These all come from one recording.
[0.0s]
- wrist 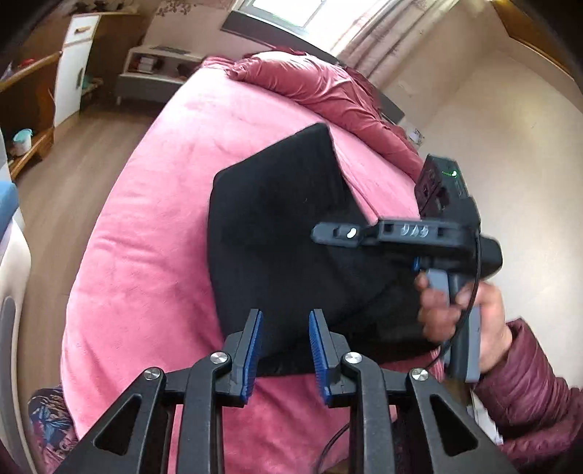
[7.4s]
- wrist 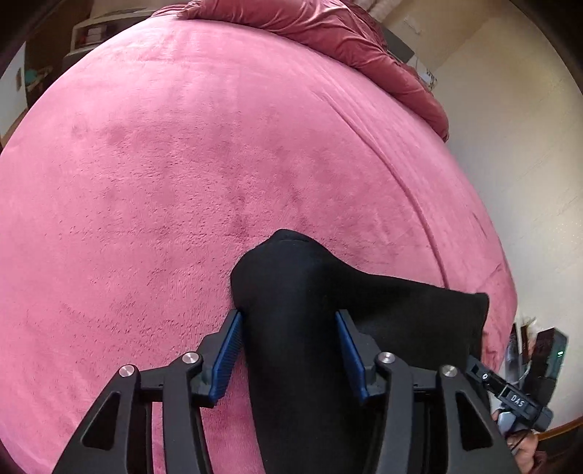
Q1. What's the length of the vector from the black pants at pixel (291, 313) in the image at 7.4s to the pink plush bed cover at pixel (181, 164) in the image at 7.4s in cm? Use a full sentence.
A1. The 3D distance between the black pants at pixel (291, 313) in the image at 7.4s and the pink plush bed cover at pixel (181, 164) in the image at 7.4s comes to 13.6 centimeters.

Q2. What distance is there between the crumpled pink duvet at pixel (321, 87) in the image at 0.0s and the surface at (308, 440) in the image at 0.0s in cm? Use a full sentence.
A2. In the real scene, the crumpled pink duvet at pixel (321, 87) in the image at 0.0s and the surface at (308, 440) in the image at 0.0s are separated by 128.0 centimeters, point to point.

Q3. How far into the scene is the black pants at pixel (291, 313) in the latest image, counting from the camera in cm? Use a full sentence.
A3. Looking through the camera, the black pants at pixel (291, 313) in the latest image is about 11.2 centimeters away.

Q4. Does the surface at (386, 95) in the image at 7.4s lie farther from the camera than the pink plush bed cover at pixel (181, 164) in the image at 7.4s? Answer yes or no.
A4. yes

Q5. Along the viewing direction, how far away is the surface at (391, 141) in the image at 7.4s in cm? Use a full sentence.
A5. The surface at (391, 141) in the image at 7.4s appears at a camera distance of 37.5 centimeters.

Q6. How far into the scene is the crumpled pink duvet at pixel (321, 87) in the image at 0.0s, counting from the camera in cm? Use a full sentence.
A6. The distance between the lens and the crumpled pink duvet at pixel (321, 87) in the image at 0.0s is 90.5 centimeters.

